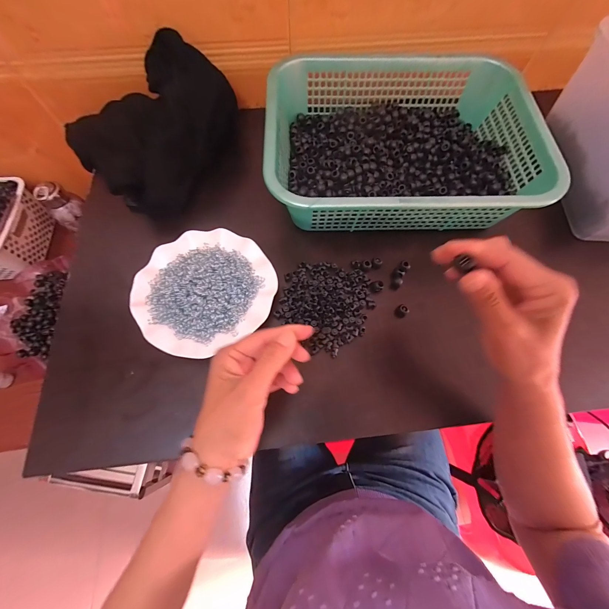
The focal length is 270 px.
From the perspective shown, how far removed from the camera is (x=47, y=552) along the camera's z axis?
1.012m

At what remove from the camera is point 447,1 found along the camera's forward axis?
16.66 inches

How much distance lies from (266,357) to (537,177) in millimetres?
441

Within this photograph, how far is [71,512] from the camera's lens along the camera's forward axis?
1078 mm

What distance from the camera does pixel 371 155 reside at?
43.5 cm

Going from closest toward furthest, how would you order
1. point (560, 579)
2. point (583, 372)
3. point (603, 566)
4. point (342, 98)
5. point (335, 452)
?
1. point (603, 566)
2. point (560, 579)
3. point (583, 372)
4. point (342, 98)
5. point (335, 452)

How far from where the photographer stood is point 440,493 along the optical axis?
0.446 m

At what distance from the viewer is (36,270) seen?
591 mm

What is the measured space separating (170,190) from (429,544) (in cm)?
57.5

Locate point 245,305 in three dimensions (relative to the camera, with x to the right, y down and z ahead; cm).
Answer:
(-7.9, 0.1, 36.9)

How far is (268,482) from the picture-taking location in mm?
463

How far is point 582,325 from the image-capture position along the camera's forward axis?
16.94 inches

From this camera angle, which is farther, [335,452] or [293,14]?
[335,452]

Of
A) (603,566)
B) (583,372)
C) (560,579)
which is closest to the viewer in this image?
(603,566)

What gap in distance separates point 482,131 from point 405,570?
0.609 m

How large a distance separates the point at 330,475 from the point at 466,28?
0.791 metres

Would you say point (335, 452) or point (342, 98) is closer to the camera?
point (342, 98)

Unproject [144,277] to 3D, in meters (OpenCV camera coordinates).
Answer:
(-0.220, -0.037, 0.375)

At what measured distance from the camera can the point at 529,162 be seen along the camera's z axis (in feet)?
1.271

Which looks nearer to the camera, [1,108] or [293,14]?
[293,14]

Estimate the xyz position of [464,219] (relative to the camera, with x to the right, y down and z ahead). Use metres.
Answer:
(0.235, -0.124, 0.400)

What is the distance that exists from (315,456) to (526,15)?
0.814m

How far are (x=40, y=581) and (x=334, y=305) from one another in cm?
152.1
